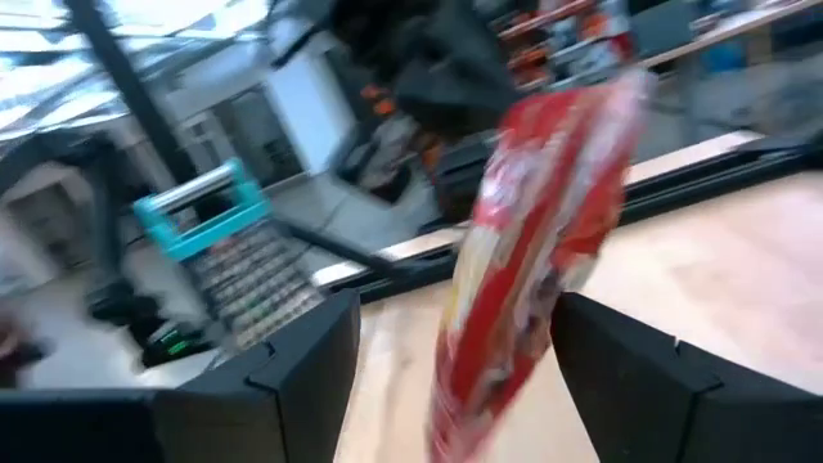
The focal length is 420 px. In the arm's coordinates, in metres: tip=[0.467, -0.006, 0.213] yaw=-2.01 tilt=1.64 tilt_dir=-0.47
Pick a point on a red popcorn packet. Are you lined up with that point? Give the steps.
Red popcorn packet: pixel (549, 198)
Where the gripper would land, going straight down: (455, 311)
Gap right in the image ≈ 0.031 m
Gap up in the image ≈ -0.003 m
Image right, in the arm's axes = (cos(yaw), sin(yaw)) = (cos(-2.01), sin(-2.01)) = (-0.425, -0.905)
Image up, in the arm's axes = (-sin(yaw), cos(yaw)) = (0.905, -0.425)
Move = gap right · image right + gap up · image up = 0.031 · (-0.425, -0.905) + (-0.003) · (0.905, -0.425) = (-0.016, -0.027) m
Target = tip + move = (0.467, -0.006) + (-0.016, -0.027) = (0.451, -0.033) m
Distance to move = √((-0.016)² + (-0.027)²) = 0.031 m
Lined up (within 0.02 m)? 0.031 ≥ 0.02, so no
